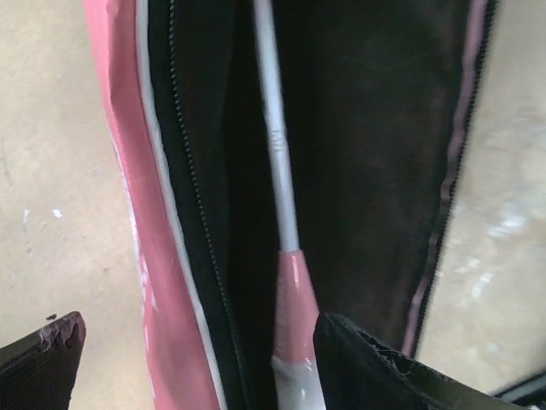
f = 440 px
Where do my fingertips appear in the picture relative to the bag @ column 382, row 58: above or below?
below
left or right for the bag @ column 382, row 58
right
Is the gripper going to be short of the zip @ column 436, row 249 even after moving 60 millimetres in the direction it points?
yes
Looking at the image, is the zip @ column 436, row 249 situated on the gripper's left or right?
right
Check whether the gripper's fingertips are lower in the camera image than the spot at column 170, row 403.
no
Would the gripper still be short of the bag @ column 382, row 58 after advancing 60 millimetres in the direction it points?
yes
